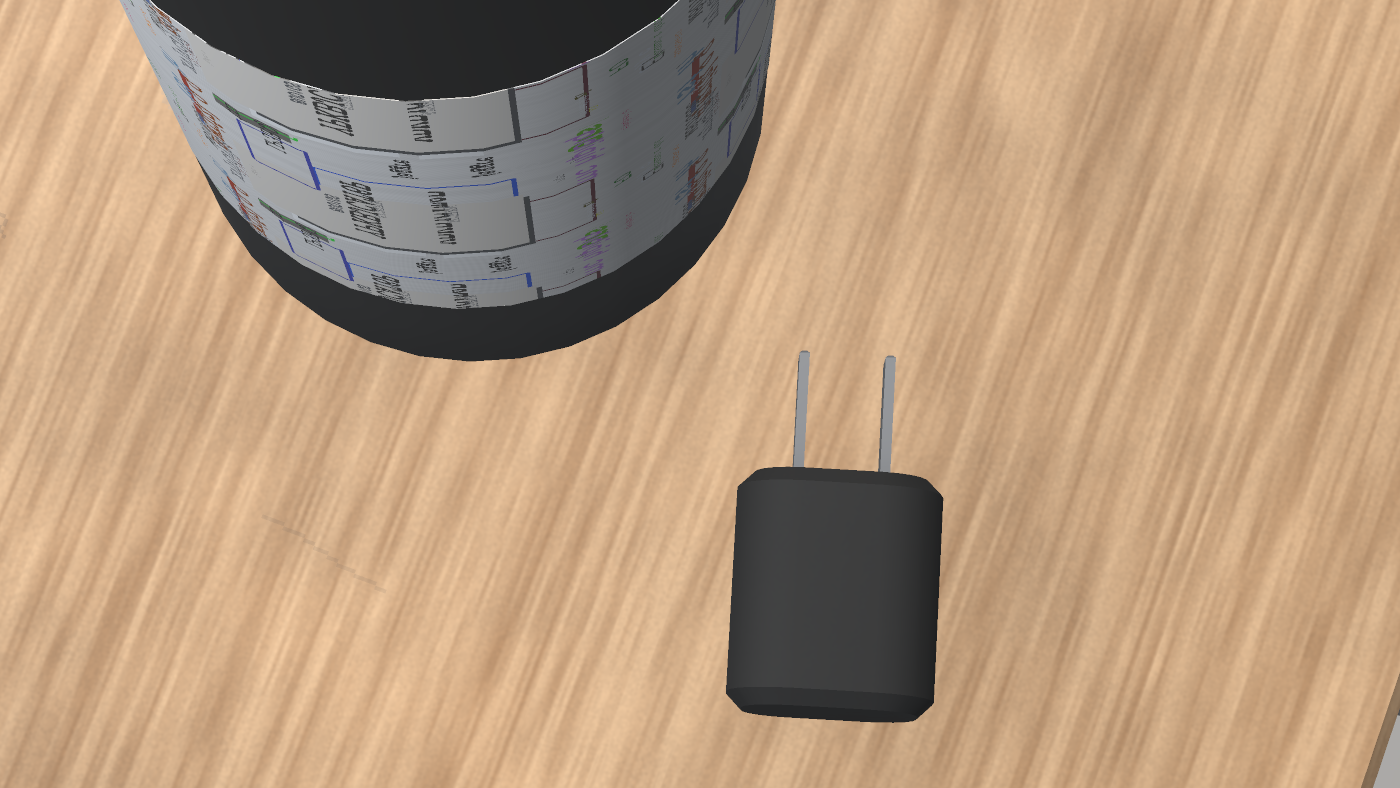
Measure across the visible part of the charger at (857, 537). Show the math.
Real size ≈ 3.0 cm
Endpoints: (735, 530), (940, 542)
Size in the image = √((940 − 735)² + (542 − 530)²) = 205 px
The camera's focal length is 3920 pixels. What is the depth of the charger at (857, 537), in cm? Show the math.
Distance = focal length × real size / size in the image = 3920 × 3.0 / 205 = 57.4 cm
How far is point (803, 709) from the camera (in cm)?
56.8
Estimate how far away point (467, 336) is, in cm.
57.3
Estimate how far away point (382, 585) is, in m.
0.585
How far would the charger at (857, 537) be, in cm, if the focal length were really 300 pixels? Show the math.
Distance = focal length × real size / size in the image = 300 × 3.0 / 205 = 4.4 cm
